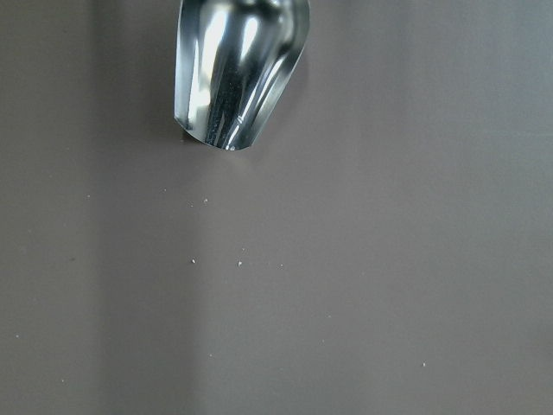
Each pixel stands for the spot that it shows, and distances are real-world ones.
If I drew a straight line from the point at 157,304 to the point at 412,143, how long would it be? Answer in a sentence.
They're about 26.2 centimetres apart.
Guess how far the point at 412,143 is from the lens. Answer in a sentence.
I'd say 33.9 centimetres.
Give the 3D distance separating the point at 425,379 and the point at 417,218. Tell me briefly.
Approximately 14.8 centimetres.
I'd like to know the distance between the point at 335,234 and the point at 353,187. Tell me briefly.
About 4.4 centimetres, straight-line.
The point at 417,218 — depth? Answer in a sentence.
The depth is 34.5 centimetres.
